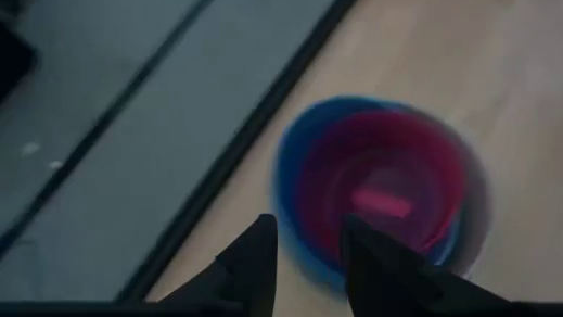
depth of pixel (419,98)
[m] roughly 0.388 meters
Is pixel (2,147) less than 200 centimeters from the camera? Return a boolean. true
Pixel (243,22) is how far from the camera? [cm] roughly 149.5 centimeters
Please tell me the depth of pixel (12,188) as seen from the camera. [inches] roughly 53.2 inches
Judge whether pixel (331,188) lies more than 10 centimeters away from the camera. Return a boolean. true
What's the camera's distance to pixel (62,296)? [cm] roughly 111.7 centimeters
